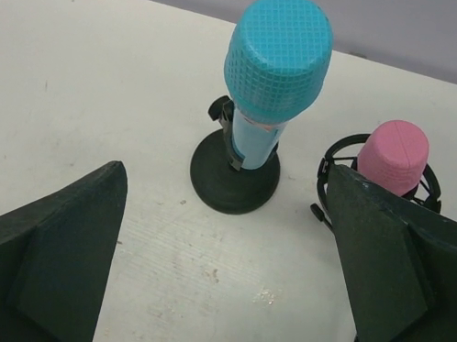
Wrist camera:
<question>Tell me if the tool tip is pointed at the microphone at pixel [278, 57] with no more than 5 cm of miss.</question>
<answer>yes</answer>
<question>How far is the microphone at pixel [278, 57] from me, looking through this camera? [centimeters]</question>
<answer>14.7 cm</answer>
